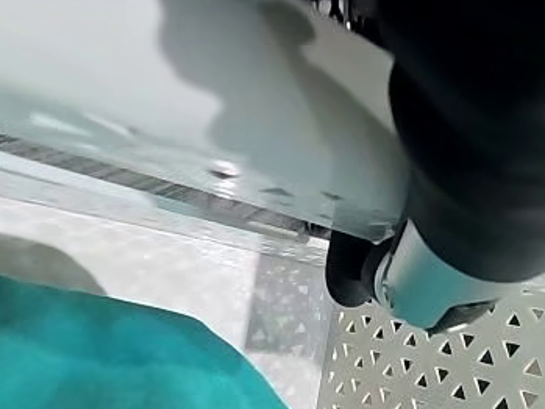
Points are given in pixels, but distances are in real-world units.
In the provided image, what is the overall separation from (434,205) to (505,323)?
12.7cm

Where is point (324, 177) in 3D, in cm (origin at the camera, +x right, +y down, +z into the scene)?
(0.9, -0.5, 8.5)

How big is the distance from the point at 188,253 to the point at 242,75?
144 millimetres

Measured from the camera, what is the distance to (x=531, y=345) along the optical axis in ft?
0.543

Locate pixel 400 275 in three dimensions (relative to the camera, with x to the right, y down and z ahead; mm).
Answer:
(28, 16, 103)

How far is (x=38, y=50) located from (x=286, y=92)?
0.100ft

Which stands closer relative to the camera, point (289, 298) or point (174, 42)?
point (174, 42)

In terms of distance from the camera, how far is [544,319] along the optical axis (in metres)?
0.163

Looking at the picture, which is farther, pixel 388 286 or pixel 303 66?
pixel 388 286

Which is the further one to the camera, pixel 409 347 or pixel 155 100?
pixel 409 347

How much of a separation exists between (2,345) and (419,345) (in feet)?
0.504

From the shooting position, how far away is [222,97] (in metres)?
0.073

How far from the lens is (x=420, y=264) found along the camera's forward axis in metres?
0.094

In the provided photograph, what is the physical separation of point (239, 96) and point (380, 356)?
0.179 meters

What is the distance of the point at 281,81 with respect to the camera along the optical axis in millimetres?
74

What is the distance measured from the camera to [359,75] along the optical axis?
79 millimetres

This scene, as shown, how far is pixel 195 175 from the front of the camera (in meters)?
0.093

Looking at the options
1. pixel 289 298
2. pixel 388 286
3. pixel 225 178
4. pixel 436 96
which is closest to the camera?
pixel 436 96

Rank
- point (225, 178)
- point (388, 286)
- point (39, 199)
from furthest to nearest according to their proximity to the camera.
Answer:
point (39, 199) > point (388, 286) > point (225, 178)

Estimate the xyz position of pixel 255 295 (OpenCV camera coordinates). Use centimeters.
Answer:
(-0.8, 4.2, 22.6)

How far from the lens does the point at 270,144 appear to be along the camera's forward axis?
0.079 metres

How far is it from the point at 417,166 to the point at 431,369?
0.155 m

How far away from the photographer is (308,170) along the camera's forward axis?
83mm
